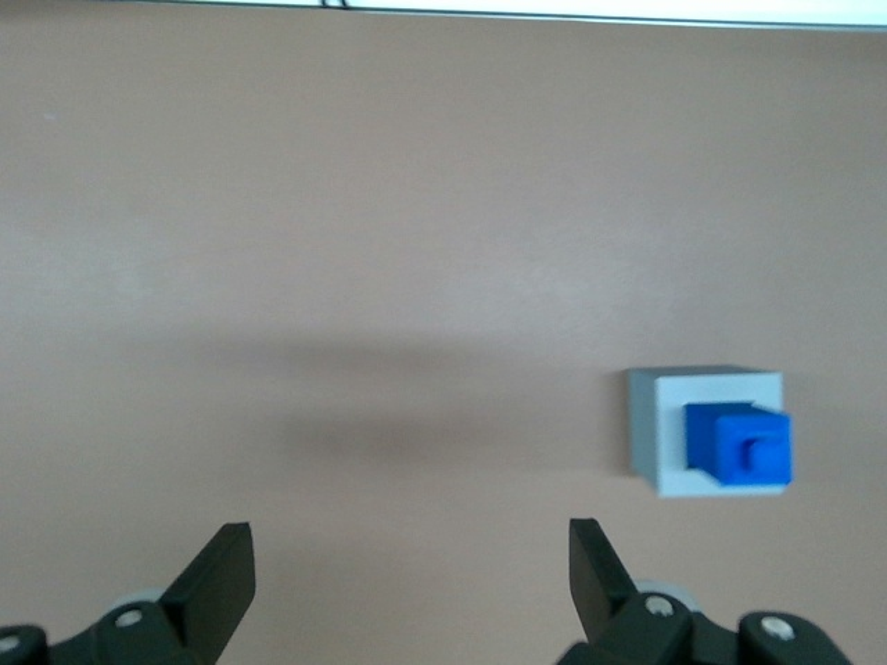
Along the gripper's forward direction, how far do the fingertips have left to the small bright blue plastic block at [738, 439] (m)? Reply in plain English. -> Projected onto the approach axis, the distance from the fingertips to the small bright blue plastic block at [738, 439] comes to 0.183 m.
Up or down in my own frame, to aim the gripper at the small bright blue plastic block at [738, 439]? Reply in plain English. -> To aim directly at the small bright blue plastic block at [738, 439], the end effector must shift, in its own frame, down.
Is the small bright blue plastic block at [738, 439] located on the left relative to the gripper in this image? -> nope
